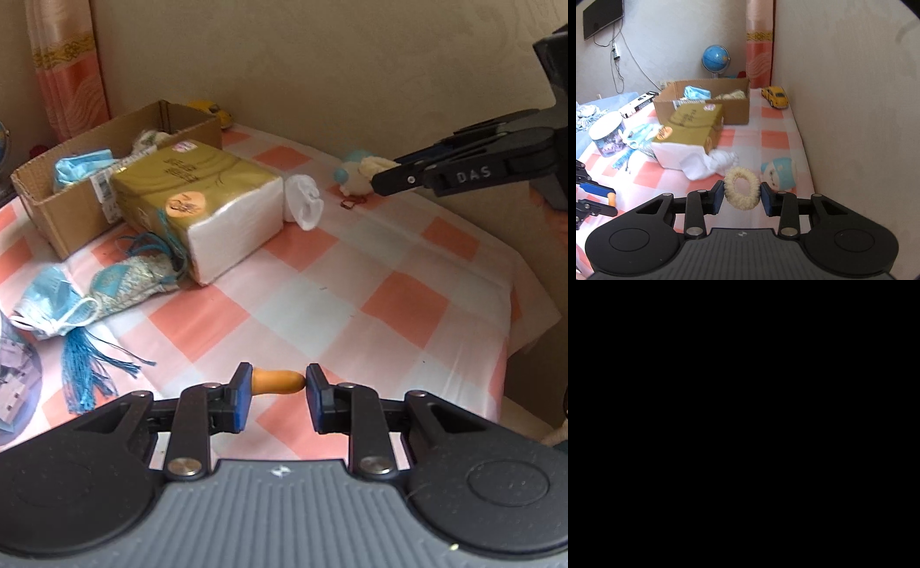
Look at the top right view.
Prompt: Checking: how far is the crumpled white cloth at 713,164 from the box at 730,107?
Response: 15.7 cm

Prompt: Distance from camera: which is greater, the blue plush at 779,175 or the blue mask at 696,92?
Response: the blue mask

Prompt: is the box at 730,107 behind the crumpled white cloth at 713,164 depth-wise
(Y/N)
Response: Y

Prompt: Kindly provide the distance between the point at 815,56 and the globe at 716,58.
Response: 94.1 cm

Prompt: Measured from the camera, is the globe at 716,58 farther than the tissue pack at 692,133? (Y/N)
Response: Y

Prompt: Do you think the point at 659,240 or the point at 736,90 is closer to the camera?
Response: the point at 659,240

